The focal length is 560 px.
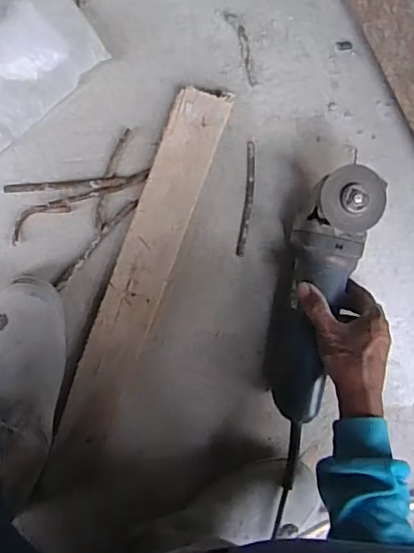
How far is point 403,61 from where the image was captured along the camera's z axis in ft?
1.947

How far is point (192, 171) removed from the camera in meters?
0.619

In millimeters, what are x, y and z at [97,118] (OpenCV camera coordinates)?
(-119, -171, 598)

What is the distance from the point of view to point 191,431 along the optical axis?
630 mm

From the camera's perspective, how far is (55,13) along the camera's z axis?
1.876 ft

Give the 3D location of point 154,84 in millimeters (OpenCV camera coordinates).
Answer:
(-59, -214, 616)

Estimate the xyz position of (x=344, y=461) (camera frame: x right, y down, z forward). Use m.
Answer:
(0.123, 0.166, 0.517)

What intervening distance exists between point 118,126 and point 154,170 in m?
0.061

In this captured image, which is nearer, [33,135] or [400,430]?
[33,135]

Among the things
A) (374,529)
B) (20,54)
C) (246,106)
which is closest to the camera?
(374,529)

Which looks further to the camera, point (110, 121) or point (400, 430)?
point (400, 430)

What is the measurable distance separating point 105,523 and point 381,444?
29.2 centimetres

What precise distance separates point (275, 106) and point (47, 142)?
262 millimetres

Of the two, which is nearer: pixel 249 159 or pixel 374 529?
pixel 374 529

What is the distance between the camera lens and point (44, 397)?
562 mm

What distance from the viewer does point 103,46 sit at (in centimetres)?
58.4

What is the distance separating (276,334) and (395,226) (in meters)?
0.201

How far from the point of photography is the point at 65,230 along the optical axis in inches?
23.54

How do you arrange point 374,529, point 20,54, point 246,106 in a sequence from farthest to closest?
1. point 246,106
2. point 20,54
3. point 374,529

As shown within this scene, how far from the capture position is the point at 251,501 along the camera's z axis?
608mm

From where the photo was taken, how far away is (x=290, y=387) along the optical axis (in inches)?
24.56

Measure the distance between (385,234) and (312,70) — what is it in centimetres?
21.2

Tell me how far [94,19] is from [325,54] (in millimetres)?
267
